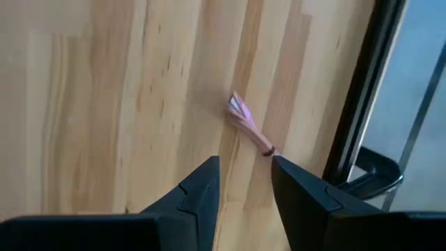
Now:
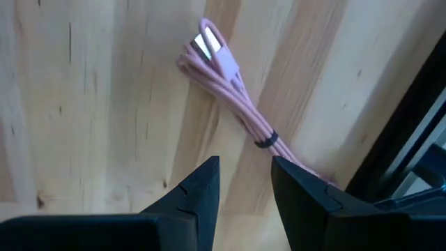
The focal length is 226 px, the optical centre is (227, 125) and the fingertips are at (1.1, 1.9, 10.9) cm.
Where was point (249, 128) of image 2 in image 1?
[258, 144]
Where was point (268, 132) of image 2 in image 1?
[269, 145]
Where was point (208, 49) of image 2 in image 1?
[238, 104]
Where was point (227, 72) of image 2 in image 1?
[247, 115]
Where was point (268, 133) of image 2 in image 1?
[269, 146]
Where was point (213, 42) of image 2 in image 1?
[238, 102]
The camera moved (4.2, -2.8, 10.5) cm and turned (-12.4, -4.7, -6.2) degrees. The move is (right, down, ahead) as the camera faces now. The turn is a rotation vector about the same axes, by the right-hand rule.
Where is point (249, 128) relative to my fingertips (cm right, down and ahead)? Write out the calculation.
Match in image 1: (258, 144)
Lens distortion: small
Corrected for the turn = (258, 144) rotated by (12.4, 4.7, 6.2) degrees = (278, 99)
Parallax in x = 278 - 249 = 29 px
Pixels from centre = 278 - 227 = 51 px
Depth = (focal length * move right - pixels from centre * move ahead) / parallax = (226 * 4.2 - 51 * 10.5) / 29 = (949.2 - 535.5) / 29 = 413.7 / 29 = 14.3 cm
Right of the camera = (x - centre x) * depth / focal length = (249 - 227) * 14.3 / 226 = 1.4 cm
Down from the camera = (y - centre y) * depth / focal length = (128 - 125) * 14.3 / 226 = 0.2 cm
From the fingertips = (right, down, depth) - fingertips = (1.4, 0.2, 14.3) - (1.1, 1.9, 10.9) = (0.3, -1.7, 3.4) cm
Is that point where the fingertips would close? no
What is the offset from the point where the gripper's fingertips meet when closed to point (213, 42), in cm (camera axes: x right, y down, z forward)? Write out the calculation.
Match in image 1: (238, 102)
Lens distortion: small
Corrected for the turn = (238, 102) rotated by (12.4, 4.7, 6.2) degrees = (263, 53)
Parallax in x = 263 - 213 = 50 px
Pixels from centre = 263 - 227 = 36 px
Depth = (focal length * move right - pixels from centre * move ahead) / parallax = (226 * 4.2 - 36 * 10.5) / 50 = (949.2 - 378) / 50 = 571.2 / 50 = 11.4 cm
Right of the camera = (x - centre x) * depth / focal length = (213 - 227) * 11.4 / 226 = -0.7 cm
Down from the camera = (y - centre y) * depth / focal length = (42 - 125) * 11.4 / 226 = -4.2 cm
From the fingertips = (right, down, depth) - fingertips = (-0.7, -4.2, 11.4) - (1.1, 1.9, 10.9) = (-1.8, -6.1, 0.5) cm
Is that point where the fingertips would close? no
